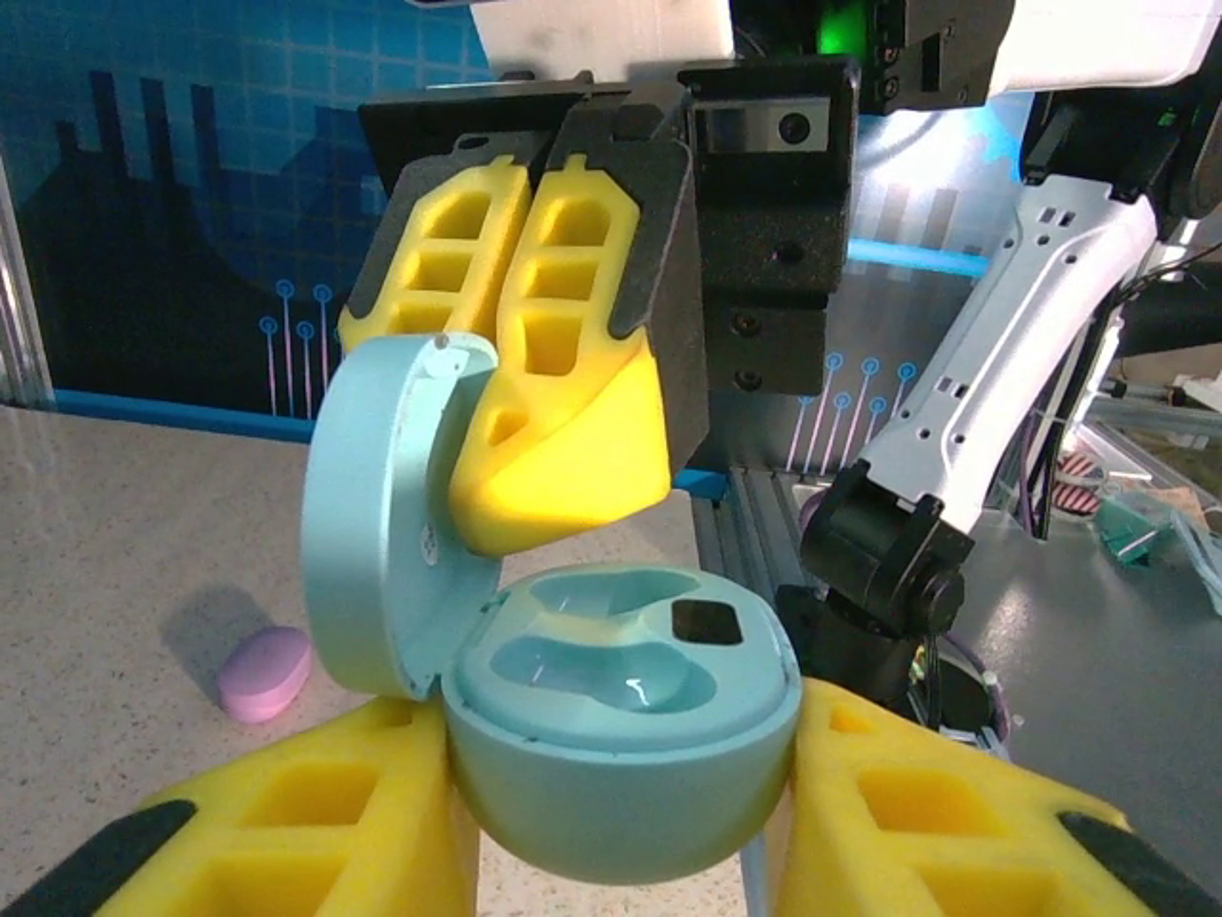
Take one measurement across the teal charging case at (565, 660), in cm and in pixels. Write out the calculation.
Real size ≈ 5.8 cm
Edges: (317, 430), (751, 833)
Apparent size = √((751 − 317)² + (833 − 430)²) = 592 px
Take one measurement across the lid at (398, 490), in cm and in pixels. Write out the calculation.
Real size ≈ 3.9 cm
Edges: (396, 338), (403, 697)
Apparent size = √((403 − 396)² + (697 − 338)²) = 359 px
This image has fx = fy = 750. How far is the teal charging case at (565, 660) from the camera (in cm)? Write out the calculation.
Distance = focal length × real size ÷ apparent size = 750 × 5.8 ÷ 592 = 7.3 cm
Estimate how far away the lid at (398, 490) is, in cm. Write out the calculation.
Distance = focal length × real size ÷ apparent size = 750 × 3.9 ÷ 359 = 8.1 cm
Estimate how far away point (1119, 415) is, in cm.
108.2
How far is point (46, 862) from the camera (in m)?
0.33
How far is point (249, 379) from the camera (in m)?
0.75
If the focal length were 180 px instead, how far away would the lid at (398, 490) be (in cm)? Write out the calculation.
Distance = focal length × real size ÷ apparent size = 180 × 3.9 ÷ 359 = 2.0 cm
